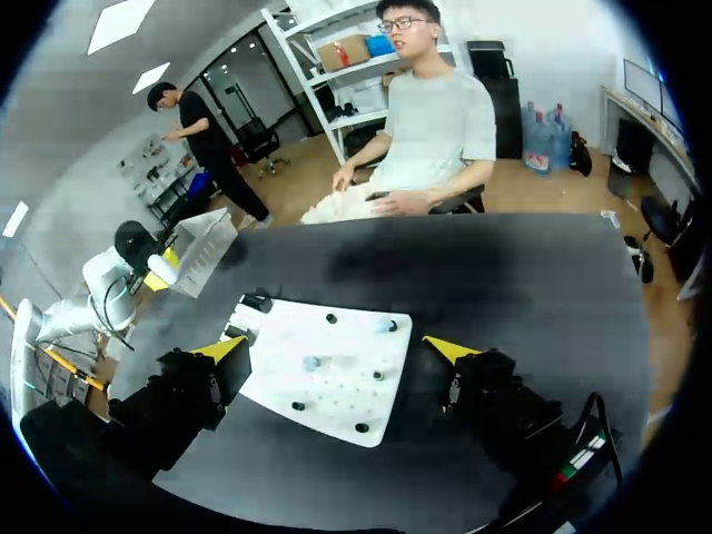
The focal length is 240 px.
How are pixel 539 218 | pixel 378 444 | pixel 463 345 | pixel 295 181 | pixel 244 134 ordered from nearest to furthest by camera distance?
pixel 378 444, pixel 463 345, pixel 539 218, pixel 295 181, pixel 244 134

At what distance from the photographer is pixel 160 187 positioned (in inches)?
117.97

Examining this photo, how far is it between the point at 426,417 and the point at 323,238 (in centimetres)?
34.1

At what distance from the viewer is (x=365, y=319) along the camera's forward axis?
28.4 centimetres

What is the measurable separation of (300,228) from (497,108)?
186.7 centimetres

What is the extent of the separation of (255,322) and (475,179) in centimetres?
72.6

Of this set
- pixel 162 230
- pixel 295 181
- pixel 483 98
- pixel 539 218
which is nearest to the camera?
pixel 539 218

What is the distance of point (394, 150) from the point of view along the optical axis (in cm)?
81.1

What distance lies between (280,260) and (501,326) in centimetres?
37.9

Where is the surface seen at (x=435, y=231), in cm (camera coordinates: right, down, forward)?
(14.2, -4.3, 34.3)

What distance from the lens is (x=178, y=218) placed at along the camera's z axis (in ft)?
9.107

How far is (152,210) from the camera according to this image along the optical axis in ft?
10.144

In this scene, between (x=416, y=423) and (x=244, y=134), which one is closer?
(x=416, y=423)

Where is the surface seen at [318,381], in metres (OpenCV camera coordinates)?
(-0.029, 0.143, 0.251)

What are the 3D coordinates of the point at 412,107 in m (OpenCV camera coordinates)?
(0.243, -0.538, 0.680)

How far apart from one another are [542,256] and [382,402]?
28.0 centimetres

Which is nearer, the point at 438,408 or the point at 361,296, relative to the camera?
the point at 438,408

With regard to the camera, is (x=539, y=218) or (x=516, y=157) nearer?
(x=539, y=218)

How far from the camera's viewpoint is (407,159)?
770 mm

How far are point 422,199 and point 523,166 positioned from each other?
60.96 inches

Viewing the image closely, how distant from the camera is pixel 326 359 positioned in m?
0.266

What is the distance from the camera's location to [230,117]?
12.290 ft

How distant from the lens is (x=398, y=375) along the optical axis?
0.734ft
